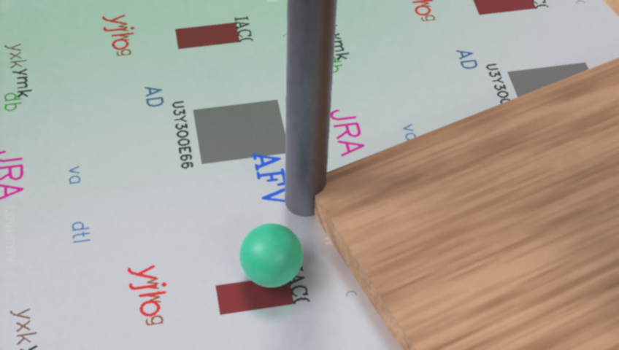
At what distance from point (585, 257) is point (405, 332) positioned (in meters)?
0.10

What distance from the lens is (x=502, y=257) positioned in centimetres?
50.7

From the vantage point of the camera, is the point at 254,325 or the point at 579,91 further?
the point at 579,91

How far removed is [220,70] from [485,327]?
21.2 centimetres

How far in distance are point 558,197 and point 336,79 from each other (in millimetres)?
141

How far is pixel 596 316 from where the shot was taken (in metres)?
0.49

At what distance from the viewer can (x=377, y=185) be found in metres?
0.53

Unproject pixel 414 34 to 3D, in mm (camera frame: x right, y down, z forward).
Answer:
(59, -80, 621)

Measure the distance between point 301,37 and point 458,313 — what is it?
144 mm

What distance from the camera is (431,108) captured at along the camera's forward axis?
58.6 centimetres

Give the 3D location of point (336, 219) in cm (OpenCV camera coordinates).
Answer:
(1.3, 2.1, 51.9)

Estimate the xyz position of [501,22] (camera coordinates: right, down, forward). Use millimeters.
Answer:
(110, -87, 628)

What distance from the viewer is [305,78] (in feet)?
1.51

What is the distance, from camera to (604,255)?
50.9 cm

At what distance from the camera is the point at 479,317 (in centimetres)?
48.7

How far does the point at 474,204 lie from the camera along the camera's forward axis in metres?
0.53

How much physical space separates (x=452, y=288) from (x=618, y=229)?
0.09m

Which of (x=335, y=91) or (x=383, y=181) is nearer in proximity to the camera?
(x=383, y=181)

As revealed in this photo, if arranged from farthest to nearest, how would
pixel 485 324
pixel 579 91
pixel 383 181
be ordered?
pixel 579 91 > pixel 383 181 > pixel 485 324

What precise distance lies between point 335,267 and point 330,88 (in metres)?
0.09

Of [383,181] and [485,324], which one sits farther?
[383,181]

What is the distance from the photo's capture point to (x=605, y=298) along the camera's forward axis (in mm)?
495

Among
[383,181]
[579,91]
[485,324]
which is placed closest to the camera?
[485,324]
